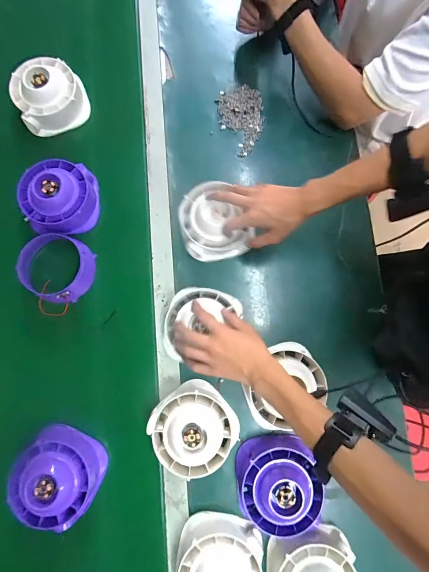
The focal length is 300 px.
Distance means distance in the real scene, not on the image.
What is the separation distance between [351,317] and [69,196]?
22.22 inches

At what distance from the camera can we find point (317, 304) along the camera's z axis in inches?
22.39

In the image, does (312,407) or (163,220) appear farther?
(163,220)

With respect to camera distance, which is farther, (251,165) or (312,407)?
(251,165)

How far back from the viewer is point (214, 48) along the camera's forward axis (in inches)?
26.34

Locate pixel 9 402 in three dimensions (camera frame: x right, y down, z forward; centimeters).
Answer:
(-46.9, 26.8, 69.8)

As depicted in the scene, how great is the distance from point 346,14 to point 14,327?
3.437 feet

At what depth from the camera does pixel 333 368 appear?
0.54 metres

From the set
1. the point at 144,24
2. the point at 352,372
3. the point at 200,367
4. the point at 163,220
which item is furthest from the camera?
the point at 144,24

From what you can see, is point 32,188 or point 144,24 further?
point 144,24

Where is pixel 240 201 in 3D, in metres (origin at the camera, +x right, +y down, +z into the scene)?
(0.043, -0.137, 0.494)

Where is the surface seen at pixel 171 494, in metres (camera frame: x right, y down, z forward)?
(-0.074, 0.356, 0.520)

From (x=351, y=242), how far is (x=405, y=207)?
0.17 metres

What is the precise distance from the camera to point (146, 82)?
0.65m

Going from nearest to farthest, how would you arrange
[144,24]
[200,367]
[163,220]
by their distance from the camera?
1. [200,367]
2. [163,220]
3. [144,24]

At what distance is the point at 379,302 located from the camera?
544 mm

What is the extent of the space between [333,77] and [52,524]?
2.890 feet

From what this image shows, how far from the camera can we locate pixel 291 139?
634mm

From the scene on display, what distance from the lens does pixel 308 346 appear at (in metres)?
0.56

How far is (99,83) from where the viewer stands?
936 millimetres

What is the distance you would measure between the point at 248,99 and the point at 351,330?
509 mm

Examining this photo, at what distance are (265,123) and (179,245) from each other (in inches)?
12.21

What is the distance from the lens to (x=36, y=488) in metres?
0.47
